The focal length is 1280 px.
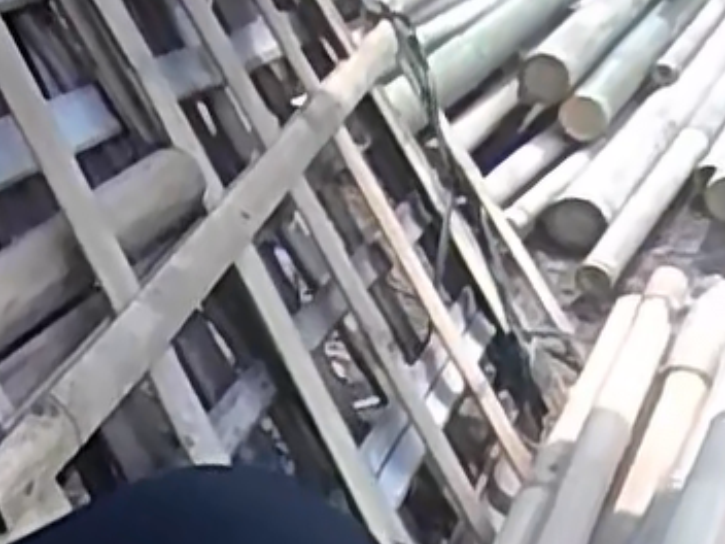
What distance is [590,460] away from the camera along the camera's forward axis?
1.007 meters

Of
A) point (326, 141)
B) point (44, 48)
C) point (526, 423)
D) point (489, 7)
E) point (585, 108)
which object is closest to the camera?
point (44, 48)

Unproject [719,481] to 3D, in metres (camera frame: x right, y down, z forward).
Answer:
(0.274, 0.160, 0.992)

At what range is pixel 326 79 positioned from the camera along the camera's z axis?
46.93 inches

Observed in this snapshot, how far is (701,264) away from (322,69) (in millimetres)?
770

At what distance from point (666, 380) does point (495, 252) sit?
26.3 cm

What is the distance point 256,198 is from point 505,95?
3.731 ft

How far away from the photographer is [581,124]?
195.1 cm

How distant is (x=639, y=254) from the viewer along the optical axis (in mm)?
1819

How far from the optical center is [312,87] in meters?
1.184

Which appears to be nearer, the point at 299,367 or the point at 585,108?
the point at 299,367

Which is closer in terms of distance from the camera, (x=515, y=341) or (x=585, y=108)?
(x=515, y=341)

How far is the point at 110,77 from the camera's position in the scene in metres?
0.935

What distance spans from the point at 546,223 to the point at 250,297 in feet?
3.298

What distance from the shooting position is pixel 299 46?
3.919ft

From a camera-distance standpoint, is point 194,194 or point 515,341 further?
point 515,341

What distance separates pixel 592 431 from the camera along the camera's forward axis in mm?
1040

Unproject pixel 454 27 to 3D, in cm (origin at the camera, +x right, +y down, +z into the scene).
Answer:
(15.5, -41.2, 214.5)

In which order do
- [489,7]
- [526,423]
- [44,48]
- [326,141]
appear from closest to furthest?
[44,48], [326,141], [526,423], [489,7]

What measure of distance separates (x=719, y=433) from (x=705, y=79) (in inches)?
46.65

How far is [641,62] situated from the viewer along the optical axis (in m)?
2.162

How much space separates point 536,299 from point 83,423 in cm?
86.2

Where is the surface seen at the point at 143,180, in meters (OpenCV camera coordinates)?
(-0.145, -0.061, 0.842)
